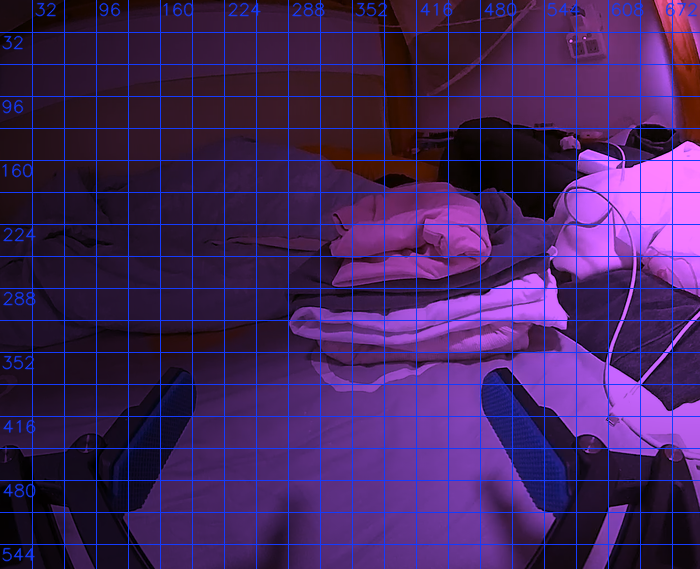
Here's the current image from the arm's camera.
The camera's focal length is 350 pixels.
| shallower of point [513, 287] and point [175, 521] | Point [175, 521]. |
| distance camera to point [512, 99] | 75.5 centimetres. |
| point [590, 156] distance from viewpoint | 38.5 centimetres. |
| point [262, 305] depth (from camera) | 43.9 centimetres. |
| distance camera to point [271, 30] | 89.8 centimetres. |
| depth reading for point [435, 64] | 88.7 centimetres. |
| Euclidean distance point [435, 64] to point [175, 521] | 116.7 centimetres. |
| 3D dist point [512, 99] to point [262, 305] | 82.7 centimetres. |
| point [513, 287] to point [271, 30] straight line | 113.7 centimetres. |
